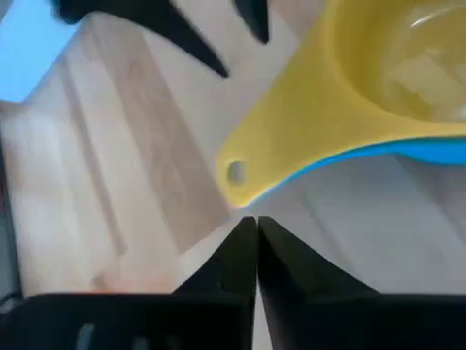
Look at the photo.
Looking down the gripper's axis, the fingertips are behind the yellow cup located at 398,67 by 5 cm.
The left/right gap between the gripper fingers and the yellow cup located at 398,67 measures 7 cm right.
